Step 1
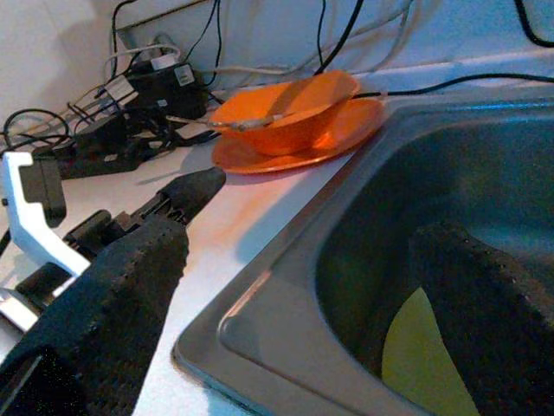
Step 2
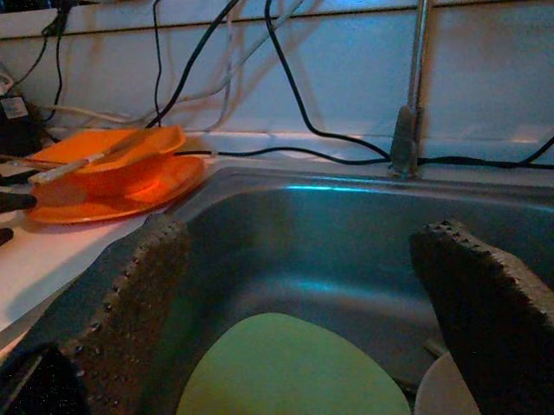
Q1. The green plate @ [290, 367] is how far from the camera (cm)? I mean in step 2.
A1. 37.5 cm

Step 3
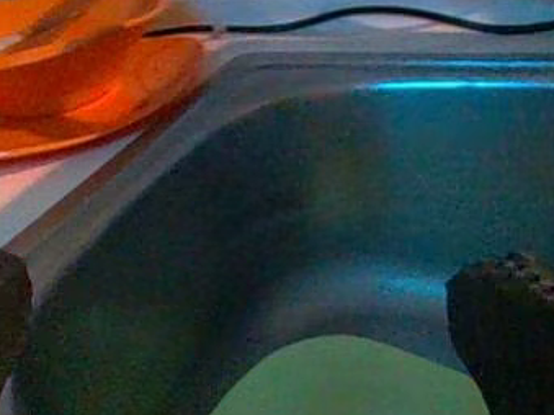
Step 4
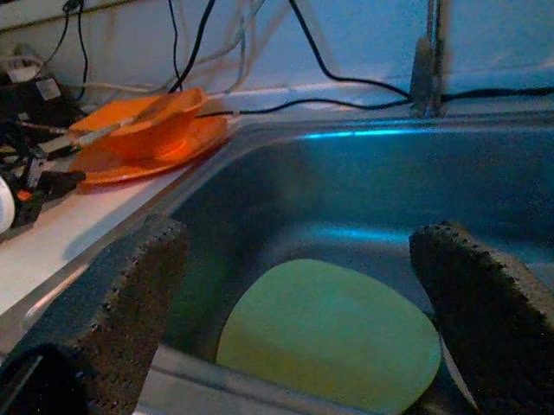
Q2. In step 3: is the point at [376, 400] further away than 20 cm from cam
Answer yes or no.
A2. yes

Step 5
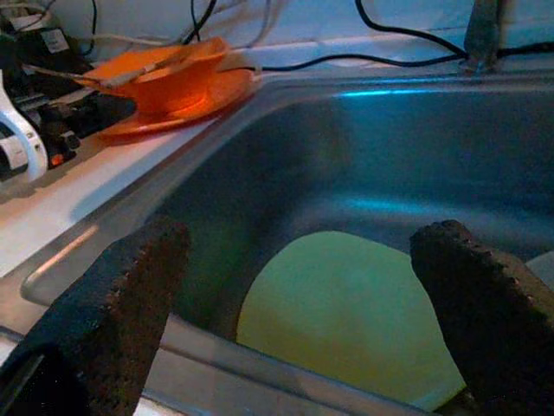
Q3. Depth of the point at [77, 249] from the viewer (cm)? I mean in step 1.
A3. 22.2 cm

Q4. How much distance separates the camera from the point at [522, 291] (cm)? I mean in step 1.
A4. 6.5 cm

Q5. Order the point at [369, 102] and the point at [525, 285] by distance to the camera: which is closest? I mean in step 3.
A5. the point at [525, 285]

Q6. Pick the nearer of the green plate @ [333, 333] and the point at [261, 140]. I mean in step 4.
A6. the green plate @ [333, 333]

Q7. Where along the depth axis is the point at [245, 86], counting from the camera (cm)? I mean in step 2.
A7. 50.5 cm

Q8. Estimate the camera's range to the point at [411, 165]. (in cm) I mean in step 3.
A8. 43.9 cm

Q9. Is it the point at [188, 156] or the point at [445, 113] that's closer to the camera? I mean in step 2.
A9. the point at [445, 113]

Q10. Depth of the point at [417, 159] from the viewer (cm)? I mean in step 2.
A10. 46.5 cm

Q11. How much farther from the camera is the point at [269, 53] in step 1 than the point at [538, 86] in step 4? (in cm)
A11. 16.2 cm

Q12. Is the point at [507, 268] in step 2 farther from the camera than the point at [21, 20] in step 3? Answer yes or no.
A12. no

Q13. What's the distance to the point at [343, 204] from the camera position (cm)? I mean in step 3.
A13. 45.2 cm

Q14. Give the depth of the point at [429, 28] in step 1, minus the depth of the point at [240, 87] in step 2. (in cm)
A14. -7.0 cm

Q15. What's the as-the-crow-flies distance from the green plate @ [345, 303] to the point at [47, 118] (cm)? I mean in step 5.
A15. 31.2 cm

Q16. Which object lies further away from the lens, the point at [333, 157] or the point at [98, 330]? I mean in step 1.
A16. the point at [333, 157]

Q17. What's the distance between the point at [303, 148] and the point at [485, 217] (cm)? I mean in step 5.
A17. 22.5 cm

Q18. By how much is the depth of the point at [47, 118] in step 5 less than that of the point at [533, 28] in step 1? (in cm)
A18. 9.8 cm

